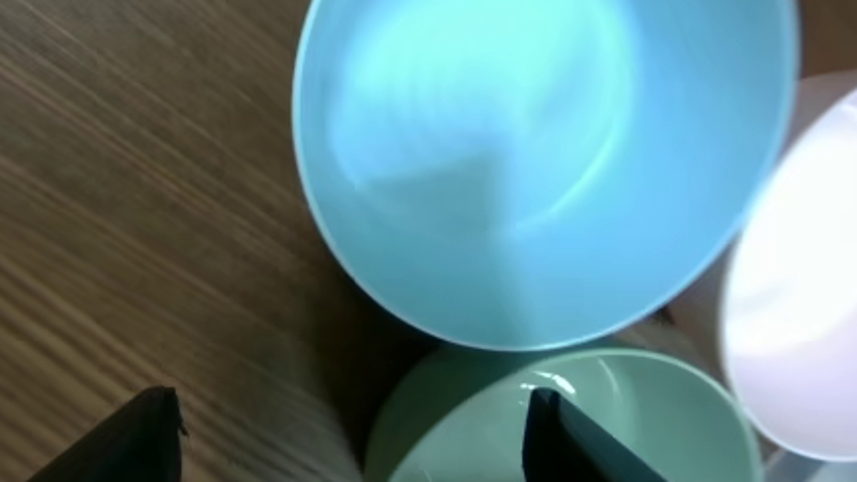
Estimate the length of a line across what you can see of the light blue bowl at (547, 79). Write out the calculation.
True size ≈ 12.0 cm
Opposite edges: (293, 87), (795, 87)
Apparent size = 795 - 293 = 502 px
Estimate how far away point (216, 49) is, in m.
0.17
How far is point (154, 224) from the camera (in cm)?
18.2
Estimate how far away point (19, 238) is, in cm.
17.6
